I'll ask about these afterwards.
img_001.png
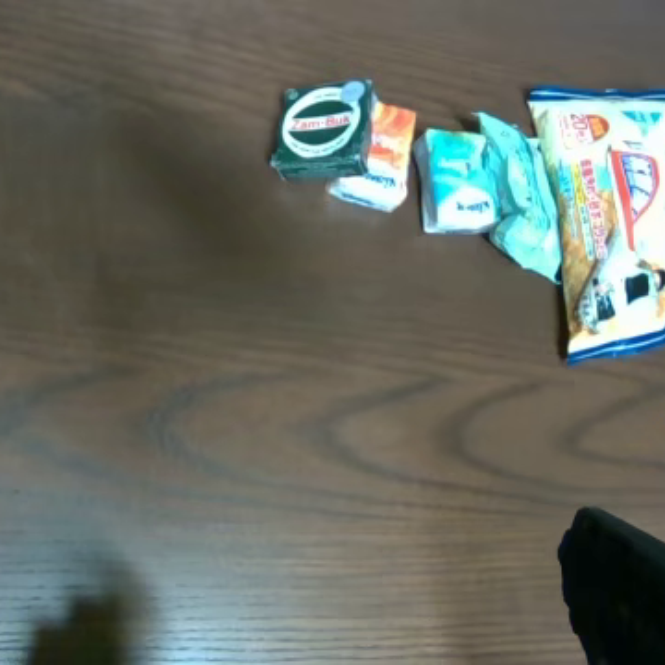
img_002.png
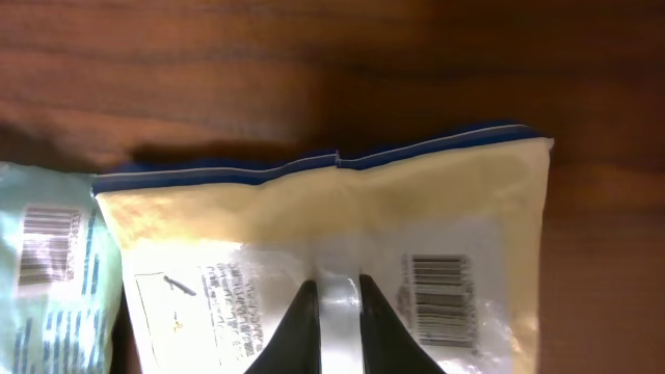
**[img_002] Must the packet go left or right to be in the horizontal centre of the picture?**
Right.

